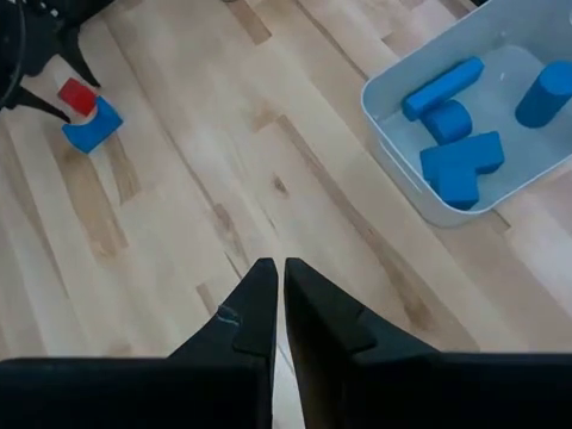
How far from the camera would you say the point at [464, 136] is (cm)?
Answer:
37.9 cm
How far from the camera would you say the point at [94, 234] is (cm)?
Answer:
41.8 cm
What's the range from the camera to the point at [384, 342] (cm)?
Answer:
6.4 cm
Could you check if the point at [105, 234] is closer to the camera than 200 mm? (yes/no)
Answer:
No
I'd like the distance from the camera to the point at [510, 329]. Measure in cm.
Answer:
33.7 cm
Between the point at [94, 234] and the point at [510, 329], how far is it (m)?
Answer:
0.416 m
